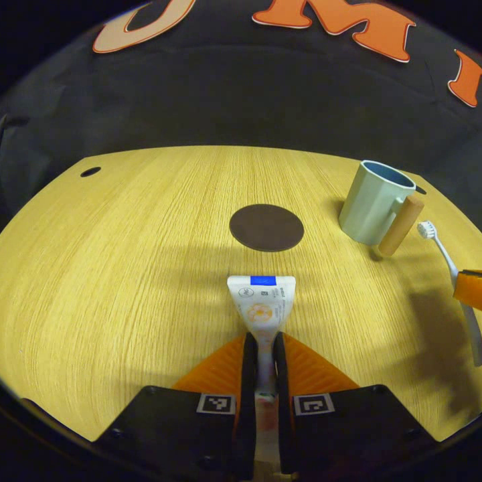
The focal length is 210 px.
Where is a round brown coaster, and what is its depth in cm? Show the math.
Position in the image: (266, 227)
Edges: (229, 228), (303, 228)
Size in pixels = 303 - 229 = 74 px
True size ≈ 9.6 cm
Depth = focal length × true size / size in pixels = 210 × 9.6 / 74 = 27.2 cm
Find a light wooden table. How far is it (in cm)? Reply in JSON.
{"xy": [116, 268], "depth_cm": 19.8}
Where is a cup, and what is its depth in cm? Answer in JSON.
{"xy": [374, 201], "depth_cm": 22.0}
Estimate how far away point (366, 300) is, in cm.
20.6
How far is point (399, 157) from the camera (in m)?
0.484
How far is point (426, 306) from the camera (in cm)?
20.1
